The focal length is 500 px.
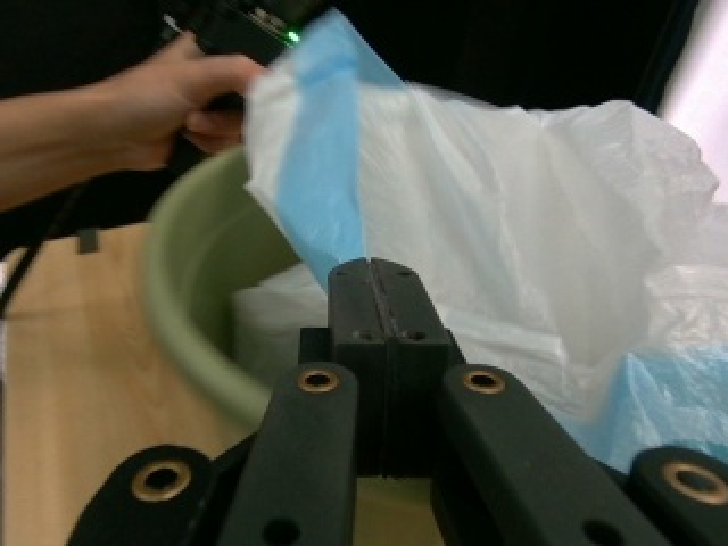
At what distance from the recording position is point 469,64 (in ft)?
4.91

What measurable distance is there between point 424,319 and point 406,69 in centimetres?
145.5

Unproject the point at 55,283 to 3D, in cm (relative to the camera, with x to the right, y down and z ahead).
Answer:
(-28.8, 1.0, 44.0)

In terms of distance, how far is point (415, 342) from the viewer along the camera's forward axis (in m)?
0.08

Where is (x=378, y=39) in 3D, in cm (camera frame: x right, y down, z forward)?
(3.7, -61.9, 131.3)

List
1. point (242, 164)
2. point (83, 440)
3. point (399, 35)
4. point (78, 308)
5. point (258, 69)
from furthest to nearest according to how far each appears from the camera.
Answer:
point (399, 35)
point (78, 308)
point (83, 440)
point (258, 69)
point (242, 164)

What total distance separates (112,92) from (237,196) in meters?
0.12

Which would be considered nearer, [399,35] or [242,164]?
[242,164]

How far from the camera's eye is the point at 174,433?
1.076 ft

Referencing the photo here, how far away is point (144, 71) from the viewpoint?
274 mm

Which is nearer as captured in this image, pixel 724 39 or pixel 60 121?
pixel 60 121

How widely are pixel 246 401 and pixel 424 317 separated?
0.05 metres

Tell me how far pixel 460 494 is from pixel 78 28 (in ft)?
3.86

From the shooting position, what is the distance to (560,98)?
146.8 cm

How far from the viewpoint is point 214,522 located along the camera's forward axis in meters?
0.05

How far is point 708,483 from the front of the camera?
5.7 centimetres

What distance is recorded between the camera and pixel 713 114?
159.7cm

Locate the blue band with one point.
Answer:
(328,180)
